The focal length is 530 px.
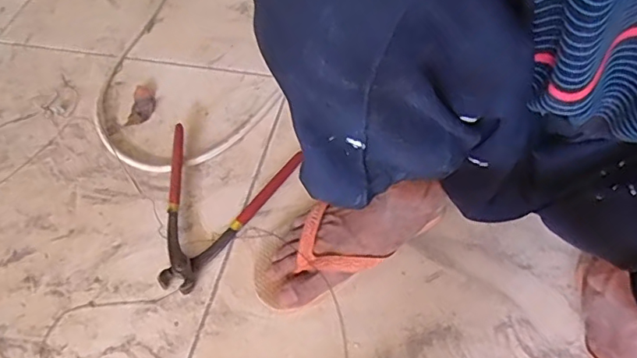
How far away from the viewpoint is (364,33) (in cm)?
20.8

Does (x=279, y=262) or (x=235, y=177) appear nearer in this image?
(x=279, y=262)

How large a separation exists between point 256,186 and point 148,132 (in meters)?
0.172

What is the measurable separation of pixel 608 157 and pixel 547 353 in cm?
23.2

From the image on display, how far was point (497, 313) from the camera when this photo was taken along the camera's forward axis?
21.37 inches

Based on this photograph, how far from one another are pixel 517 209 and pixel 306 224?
0.206 meters

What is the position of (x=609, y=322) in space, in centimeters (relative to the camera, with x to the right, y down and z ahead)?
(24.8, 12.2, 46.8)

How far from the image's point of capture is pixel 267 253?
0.567 m

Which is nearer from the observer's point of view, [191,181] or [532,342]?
[532,342]

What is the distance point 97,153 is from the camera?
66.5cm

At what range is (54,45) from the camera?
762mm

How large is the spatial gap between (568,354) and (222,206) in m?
0.386

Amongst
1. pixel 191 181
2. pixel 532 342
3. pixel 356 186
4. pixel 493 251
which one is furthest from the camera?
pixel 191 181

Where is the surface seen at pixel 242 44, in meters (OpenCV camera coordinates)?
(-0.112, -0.197, 0.767)

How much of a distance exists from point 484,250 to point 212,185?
31.9 cm

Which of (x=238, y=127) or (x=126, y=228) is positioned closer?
(x=126, y=228)

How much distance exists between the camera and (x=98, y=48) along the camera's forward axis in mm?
770

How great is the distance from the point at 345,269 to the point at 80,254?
299 mm

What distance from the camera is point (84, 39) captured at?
784 millimetres

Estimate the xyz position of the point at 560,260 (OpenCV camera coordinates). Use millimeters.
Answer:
(253, 84, 568)

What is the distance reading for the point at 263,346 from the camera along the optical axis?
0.531m

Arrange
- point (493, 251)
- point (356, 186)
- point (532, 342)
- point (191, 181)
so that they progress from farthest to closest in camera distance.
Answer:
point (191, 181) > point (493, 251) > point (532, 342) > point (356, 186)

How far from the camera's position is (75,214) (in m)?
0.614
